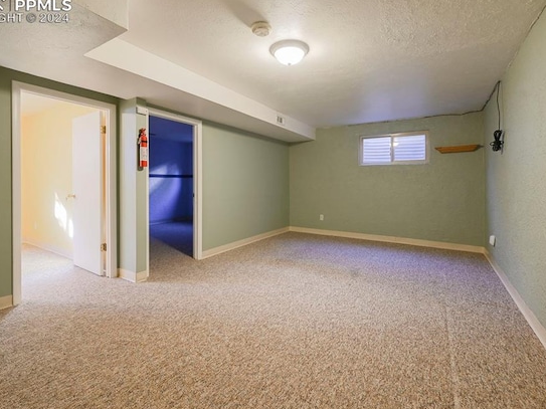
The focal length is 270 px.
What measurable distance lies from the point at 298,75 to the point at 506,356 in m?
3.06

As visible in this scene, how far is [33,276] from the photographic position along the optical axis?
3.32 m

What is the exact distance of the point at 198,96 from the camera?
3125 mm

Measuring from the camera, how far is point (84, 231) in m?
3.55

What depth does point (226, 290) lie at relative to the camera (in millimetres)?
2929

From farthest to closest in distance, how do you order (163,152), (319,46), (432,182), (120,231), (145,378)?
(163,152)
(432,182)
(120,231)
(319,46)
(145,378)

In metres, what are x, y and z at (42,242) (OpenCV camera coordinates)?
(-4.02, 0.66, 4.70)

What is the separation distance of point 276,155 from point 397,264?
336 cm

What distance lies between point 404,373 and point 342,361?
36 cm

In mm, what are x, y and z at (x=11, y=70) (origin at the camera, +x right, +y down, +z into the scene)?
(-2356, -1205, 2406)

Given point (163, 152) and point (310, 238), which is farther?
point (163, 152)

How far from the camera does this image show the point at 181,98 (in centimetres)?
318

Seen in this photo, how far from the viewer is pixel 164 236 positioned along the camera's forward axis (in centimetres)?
605

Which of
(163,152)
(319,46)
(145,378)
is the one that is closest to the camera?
(145,378)

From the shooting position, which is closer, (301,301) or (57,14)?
(57,14)

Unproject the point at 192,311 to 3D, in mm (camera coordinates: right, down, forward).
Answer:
(-726, 958, 2463)

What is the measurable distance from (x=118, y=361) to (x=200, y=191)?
2.71 metres

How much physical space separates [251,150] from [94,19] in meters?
3.72

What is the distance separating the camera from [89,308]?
250 cm

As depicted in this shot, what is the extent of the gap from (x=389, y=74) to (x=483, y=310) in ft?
8.34

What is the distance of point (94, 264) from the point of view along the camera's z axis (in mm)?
3468

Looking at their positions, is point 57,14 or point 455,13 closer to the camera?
point 57,14

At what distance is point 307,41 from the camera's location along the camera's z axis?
7.82 feet
